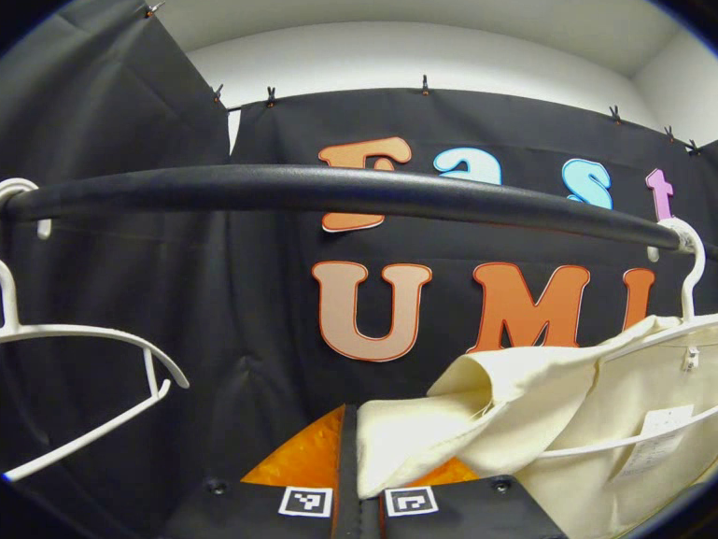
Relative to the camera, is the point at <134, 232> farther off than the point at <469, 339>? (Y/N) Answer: N
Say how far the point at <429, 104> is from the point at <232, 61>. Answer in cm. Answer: 103.0
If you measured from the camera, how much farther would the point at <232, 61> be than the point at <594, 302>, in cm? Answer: 32.1
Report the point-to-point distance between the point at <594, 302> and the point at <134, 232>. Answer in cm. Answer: 125.6
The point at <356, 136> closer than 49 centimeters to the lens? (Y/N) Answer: N
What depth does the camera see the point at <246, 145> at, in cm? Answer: 97.9
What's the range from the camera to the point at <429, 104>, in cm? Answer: 90.7
